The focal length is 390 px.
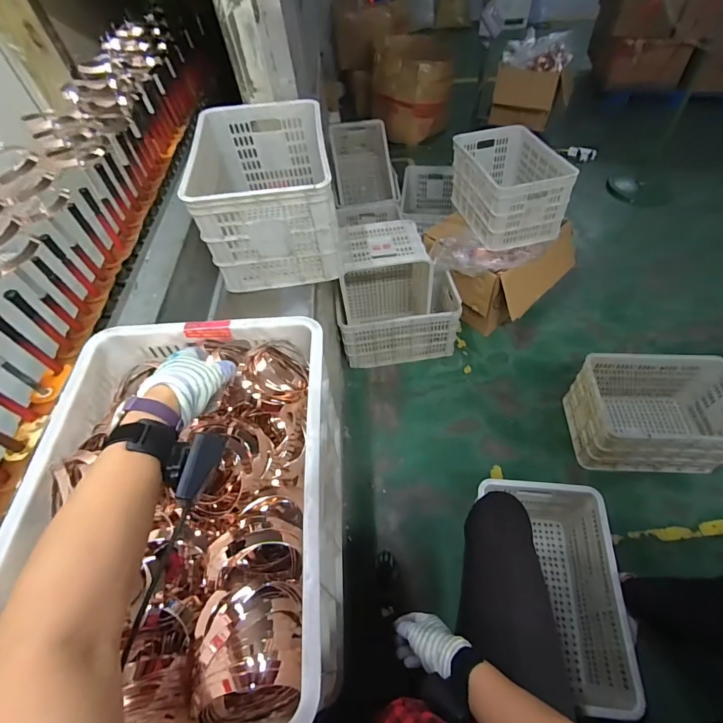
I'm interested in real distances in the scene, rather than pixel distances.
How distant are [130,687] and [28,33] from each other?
164.9cm

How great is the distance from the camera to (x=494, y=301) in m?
1.724

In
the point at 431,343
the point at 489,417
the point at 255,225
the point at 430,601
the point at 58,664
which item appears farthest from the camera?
the point at 431,343

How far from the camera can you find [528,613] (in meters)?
0.520

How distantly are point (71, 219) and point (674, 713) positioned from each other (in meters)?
1.875

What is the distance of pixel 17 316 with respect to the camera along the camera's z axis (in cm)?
76.2

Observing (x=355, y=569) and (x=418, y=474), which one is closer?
(x=355, y=569)

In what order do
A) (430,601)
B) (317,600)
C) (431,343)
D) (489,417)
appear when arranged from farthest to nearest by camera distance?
(431,343) → (489,417) → (430,601) → (317,600)

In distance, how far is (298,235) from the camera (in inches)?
40.97

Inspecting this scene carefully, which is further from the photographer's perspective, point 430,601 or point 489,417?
point 489,417

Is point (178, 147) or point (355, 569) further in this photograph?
point (178, 147)

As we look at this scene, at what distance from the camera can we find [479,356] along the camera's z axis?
71.23 inches

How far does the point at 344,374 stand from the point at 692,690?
1.505 m

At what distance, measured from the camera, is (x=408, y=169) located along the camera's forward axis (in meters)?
2.348

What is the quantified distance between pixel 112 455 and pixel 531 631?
562mm

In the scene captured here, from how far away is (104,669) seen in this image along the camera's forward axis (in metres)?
0.257

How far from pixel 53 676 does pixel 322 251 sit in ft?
3.238

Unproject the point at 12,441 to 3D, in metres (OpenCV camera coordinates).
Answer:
(-0.545, 0.130, 0.669)

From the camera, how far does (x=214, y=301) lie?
3.808 ft

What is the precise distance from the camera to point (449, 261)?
172.0 centimetres

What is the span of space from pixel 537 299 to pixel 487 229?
1.401ft

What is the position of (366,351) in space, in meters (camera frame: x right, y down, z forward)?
(0.039, -0.040, 1.741)

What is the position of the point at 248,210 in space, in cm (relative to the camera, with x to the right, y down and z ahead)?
(-26.2, -35.8, 99.3)
